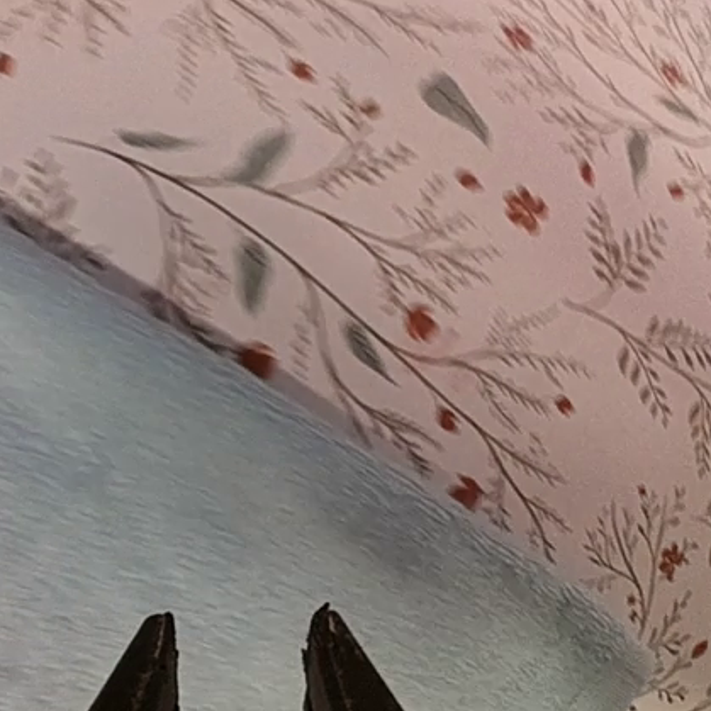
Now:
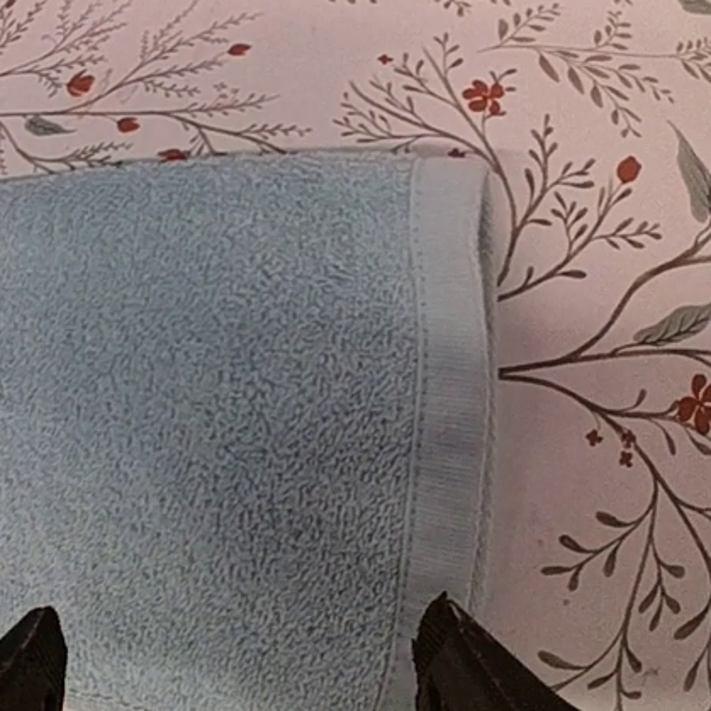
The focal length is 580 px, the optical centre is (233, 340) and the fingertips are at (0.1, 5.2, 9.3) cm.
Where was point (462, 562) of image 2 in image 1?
out of view
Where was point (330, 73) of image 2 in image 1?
[606, 481]
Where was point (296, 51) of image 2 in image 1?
[598, 441]
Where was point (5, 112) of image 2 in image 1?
[324, 285]
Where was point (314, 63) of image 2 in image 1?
[603, 463]
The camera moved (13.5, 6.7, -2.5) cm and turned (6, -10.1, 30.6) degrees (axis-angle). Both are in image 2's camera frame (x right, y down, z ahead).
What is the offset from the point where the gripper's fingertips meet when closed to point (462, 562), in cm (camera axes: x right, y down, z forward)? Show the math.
Same point in image 1: out of view, so can't triangulate
Depth by eye ≈ 11.7 cm
Right of the camera ≈ 5.2 cm
Down from the camera ≈ 5.0 cm
From the fingertips = (right, down, depth) − fingertips = (5.2, 5.0, 11.7) − (0.1, 5.2, 9.3) = (5.1, -0.2, 2.4) cm
Would closing now pinch that exact spot? no
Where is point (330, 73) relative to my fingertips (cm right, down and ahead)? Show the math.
Same point in image 1: (606, 481)
Lens distortion: too large to triangulate
Depth by eye ≈ 16.3 cm
Right of the camera ≈ 3.0 cm
Down from the camera ≈ -8.2 cm
From the fingertips = (right, down, depth) − fingertips = (3.0, -8.2, 16.3) − (0.1, 5.2, 9.3) = (2.9, -13.4, 7.0) cm
Would closing now pinch that exact spot? no
